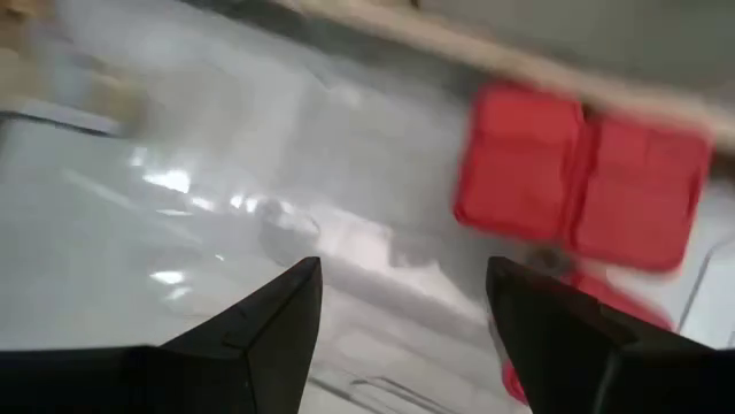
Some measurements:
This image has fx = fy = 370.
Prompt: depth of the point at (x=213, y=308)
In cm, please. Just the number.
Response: 29

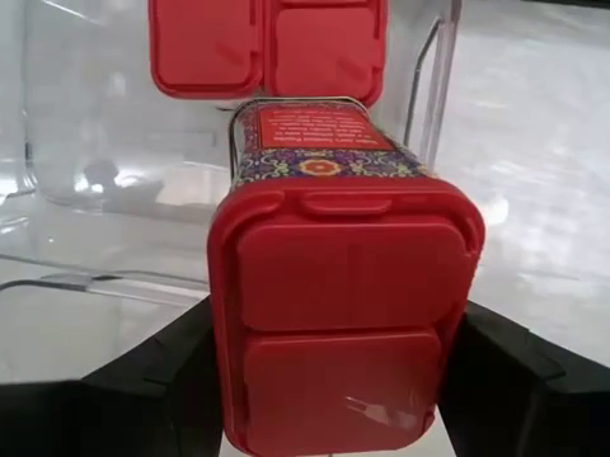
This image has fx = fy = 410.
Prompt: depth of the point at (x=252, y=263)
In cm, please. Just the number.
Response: 7

